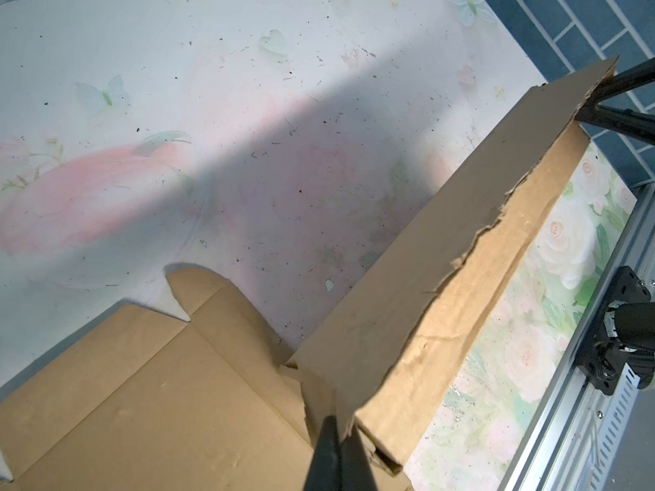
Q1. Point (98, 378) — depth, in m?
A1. 0.230 meters

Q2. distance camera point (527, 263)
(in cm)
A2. 39.4 centimeters

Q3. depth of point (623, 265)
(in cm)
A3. 44.9 centimeters

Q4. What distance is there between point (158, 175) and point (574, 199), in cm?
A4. 60.8 centimeters

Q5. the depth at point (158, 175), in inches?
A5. 11.5 inches

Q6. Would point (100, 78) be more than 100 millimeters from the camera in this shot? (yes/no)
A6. Yes

